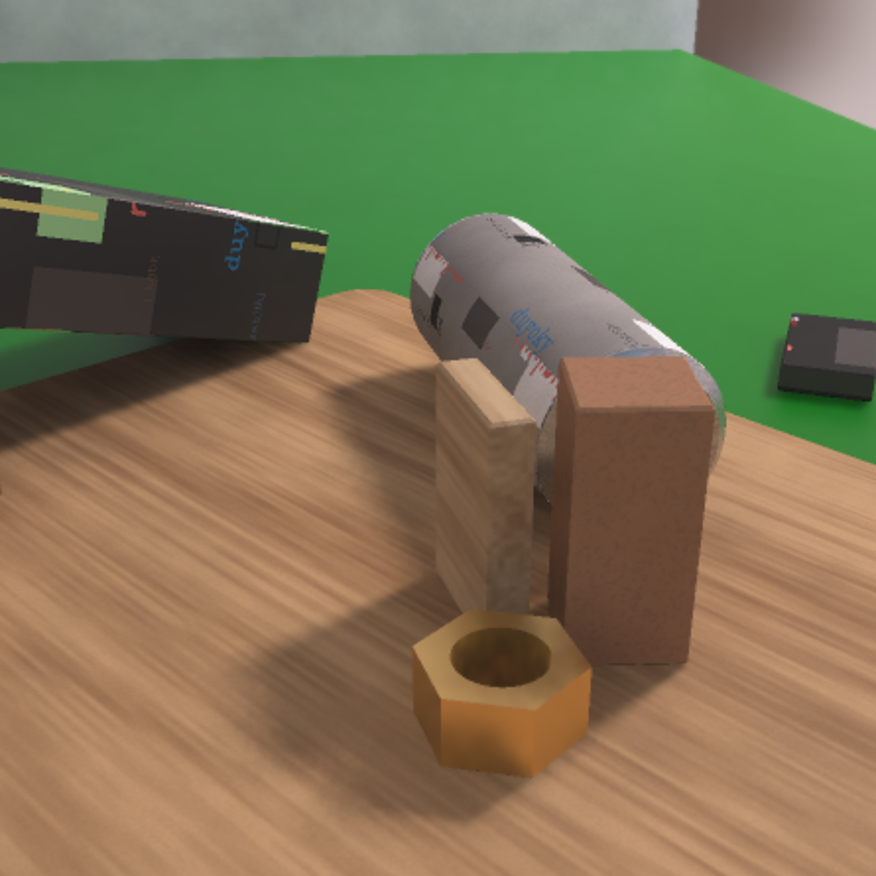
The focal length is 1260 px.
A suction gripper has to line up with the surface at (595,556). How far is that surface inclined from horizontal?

Approximately 90°

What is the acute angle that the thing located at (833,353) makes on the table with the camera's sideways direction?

Approximately 72°

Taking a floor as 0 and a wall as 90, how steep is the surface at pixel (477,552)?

Approximately 90°

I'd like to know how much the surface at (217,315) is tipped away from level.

Approximately 90°

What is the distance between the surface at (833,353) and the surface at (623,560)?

Approximately 8 inches

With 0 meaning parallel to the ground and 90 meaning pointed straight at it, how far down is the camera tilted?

Approximately 26°

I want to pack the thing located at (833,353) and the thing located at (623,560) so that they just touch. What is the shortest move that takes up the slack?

Approximately 6 inches

